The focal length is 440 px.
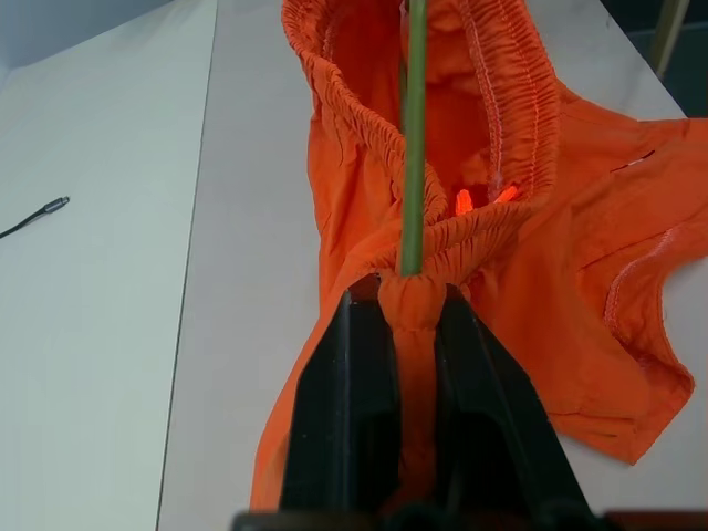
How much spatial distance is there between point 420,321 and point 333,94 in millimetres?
82

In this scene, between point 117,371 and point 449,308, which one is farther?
point 117,371

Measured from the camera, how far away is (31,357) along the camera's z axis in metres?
0.38

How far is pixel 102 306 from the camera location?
14.93 inches

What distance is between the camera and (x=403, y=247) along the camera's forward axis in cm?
7.9

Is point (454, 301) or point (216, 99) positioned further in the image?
point (216, 99)

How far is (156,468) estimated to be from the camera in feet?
0.95

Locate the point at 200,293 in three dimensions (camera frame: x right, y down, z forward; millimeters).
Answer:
(-122, 19, 348)

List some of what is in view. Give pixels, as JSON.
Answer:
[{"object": "wire hanger", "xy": [414, 133]}]

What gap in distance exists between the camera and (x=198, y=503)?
0.880 feet

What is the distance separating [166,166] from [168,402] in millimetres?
247

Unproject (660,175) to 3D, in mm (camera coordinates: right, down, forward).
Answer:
(164, -51, 232)

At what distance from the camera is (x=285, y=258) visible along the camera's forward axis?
1.096 ft

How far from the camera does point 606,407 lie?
19.4 centimetres

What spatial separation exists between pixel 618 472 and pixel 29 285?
1.665ft

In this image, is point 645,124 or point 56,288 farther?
point 56,288

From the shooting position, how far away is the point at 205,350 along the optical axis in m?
0.32

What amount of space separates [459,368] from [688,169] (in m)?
0.24
